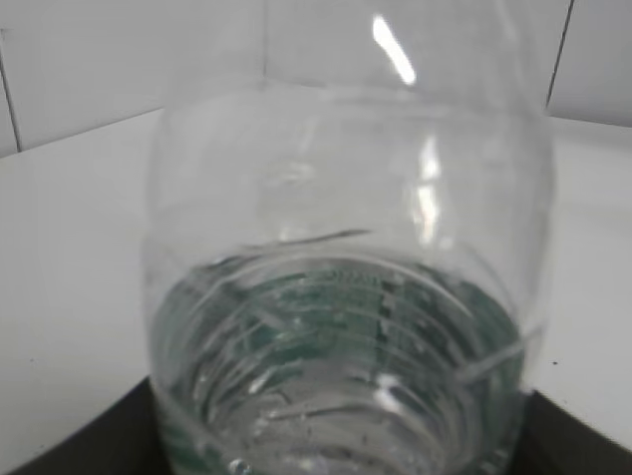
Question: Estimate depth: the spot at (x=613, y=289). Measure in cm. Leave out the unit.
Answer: 26.8

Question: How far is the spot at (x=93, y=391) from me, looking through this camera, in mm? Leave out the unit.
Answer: 190

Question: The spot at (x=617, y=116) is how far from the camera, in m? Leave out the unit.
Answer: 0.623

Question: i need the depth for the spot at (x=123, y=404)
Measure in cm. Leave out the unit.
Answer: 8.7

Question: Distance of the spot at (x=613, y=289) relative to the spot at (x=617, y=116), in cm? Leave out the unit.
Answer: 45.7

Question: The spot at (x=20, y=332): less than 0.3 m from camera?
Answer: yes

